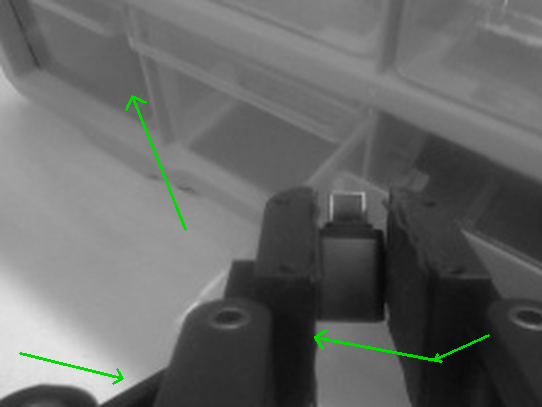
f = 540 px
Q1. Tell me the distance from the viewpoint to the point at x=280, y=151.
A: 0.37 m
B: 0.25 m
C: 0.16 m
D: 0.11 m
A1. B

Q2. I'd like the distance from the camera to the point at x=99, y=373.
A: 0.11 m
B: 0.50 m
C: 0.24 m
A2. C

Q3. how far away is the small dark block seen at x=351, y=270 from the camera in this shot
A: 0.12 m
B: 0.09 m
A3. B

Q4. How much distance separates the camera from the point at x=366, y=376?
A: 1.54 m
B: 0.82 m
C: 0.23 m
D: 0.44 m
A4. C

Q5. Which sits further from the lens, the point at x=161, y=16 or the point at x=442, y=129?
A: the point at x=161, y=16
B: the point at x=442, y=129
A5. A

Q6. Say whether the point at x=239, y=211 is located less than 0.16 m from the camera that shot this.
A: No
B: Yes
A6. A

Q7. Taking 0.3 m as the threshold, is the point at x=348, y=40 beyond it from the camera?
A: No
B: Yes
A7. A

